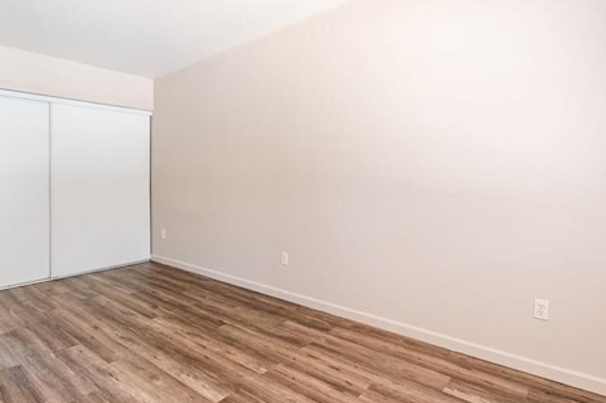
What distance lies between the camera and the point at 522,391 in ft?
6.48

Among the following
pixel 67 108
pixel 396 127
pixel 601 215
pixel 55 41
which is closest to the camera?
pixel 601 215

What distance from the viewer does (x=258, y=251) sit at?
3291mm

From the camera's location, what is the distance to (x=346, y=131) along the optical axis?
2666mm

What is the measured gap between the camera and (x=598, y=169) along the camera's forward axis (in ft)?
6.22

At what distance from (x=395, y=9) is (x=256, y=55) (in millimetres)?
1362

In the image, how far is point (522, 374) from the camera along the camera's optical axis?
2.13 meters

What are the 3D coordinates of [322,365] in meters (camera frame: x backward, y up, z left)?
(-2.12, -0.99, -0.10)

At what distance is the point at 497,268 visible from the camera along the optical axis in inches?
86.3

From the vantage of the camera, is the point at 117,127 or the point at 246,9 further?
the point at 117,127

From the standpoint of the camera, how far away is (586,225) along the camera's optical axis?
76.8 inches

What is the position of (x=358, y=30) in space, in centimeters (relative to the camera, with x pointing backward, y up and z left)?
(-254, 135, -42)

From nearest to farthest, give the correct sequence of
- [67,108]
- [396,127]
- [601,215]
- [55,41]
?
[601,215]
[396,127]
[55,41]
[67,108]

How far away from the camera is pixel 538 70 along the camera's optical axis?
1.98 metres

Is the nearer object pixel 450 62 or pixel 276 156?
pixel 450 62

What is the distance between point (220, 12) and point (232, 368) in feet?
8.79

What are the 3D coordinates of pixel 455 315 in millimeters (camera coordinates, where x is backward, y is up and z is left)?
(-2350, -737, -978)

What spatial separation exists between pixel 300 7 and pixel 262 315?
2.58 metres

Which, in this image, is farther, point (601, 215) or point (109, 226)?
point (109, 226)

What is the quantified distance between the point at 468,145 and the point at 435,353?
4.49ft

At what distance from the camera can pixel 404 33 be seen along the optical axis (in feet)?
7.73

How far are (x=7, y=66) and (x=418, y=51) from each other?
3841mm

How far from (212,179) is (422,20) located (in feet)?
8.21
